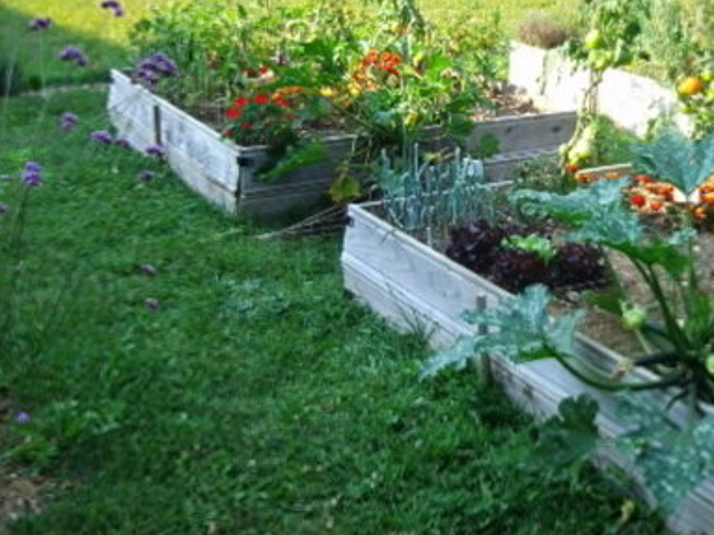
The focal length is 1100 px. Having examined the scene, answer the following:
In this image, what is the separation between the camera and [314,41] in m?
4.58

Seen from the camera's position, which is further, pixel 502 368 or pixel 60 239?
pixel 60 239

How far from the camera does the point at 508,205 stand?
3952 mm

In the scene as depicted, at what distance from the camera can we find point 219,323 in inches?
144

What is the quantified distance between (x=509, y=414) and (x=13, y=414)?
133 cm

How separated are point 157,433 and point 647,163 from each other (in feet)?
4.84

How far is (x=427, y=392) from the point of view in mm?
3179

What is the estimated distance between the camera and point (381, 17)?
496 cm

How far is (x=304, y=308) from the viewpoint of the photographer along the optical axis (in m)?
3.75

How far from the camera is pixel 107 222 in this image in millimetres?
4486

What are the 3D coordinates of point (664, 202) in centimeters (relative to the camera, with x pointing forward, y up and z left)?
(391, 23, -112)

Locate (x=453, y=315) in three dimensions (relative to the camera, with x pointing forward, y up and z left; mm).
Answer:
(3311, -145, -293)

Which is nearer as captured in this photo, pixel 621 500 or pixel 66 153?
pixel 621 500

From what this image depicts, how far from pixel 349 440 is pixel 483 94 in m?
2.59

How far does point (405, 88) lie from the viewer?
4.44 meters

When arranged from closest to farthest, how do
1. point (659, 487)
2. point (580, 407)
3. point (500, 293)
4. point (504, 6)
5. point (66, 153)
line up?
point (659, 487) → point (580, 407) → point (500, 293) → point (66, 153) → point (504, 6)

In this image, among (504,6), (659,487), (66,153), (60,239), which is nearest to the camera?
(659,487)

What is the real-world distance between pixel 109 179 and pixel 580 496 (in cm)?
300

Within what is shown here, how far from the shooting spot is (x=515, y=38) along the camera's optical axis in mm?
6991

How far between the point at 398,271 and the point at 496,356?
1.89 feet

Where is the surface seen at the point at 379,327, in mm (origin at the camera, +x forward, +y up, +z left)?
(3613, -193, -75)

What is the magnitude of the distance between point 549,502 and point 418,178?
1.39 m

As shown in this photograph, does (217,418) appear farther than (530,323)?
Yes
